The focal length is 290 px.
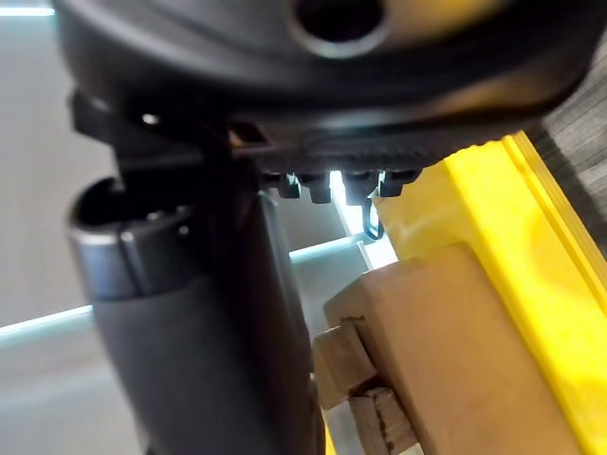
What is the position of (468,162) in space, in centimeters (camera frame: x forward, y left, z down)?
(60.1, -33.3, -15.0)

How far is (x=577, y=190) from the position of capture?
0.629m

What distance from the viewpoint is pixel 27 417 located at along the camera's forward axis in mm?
662

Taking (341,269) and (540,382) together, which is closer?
(540,382)

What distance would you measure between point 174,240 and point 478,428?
0.630 metres

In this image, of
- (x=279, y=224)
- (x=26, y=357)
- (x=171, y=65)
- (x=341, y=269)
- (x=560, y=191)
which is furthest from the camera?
(x=341, y=269)

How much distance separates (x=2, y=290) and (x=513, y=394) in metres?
1.193

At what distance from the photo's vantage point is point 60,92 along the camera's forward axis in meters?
0.930

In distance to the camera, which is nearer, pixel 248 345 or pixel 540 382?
pixel 248 345

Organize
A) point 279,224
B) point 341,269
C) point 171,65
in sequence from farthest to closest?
point 341,269
point 279,224
point 171,65

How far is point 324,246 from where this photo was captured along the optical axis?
105.8cm

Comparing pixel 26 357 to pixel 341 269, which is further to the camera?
pixel 341 269

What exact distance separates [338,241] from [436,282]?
0.545 m

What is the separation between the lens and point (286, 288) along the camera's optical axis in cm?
8.2

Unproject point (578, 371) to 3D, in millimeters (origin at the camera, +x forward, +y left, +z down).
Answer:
(506, -481, 246)

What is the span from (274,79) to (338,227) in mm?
1066

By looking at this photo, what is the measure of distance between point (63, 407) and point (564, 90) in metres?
1.020

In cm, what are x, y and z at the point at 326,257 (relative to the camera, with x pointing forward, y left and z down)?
(104.5, -6.2, 8.7)

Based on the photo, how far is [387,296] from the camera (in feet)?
1.697

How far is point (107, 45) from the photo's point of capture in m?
0.046

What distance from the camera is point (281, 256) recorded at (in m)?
0.082

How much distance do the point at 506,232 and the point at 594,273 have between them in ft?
0.476

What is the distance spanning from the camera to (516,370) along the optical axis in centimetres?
55.3
